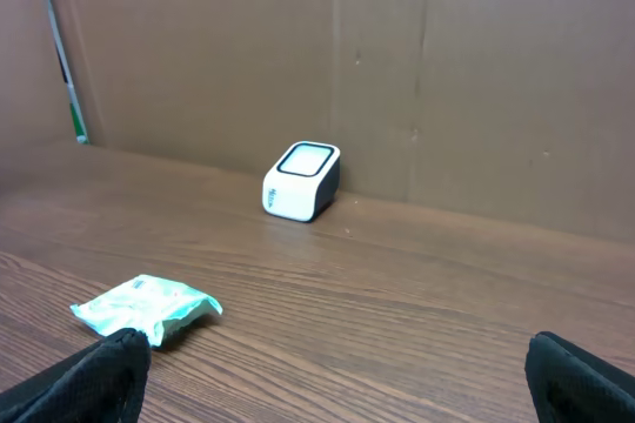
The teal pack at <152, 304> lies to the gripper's left.
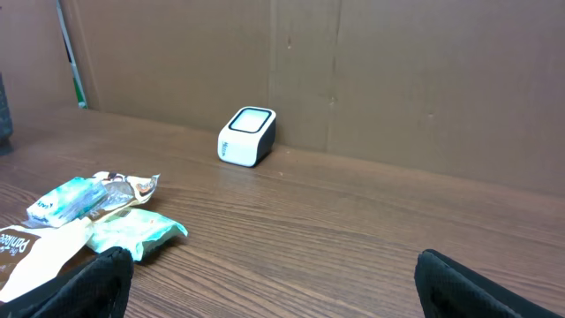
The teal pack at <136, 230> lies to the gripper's left.
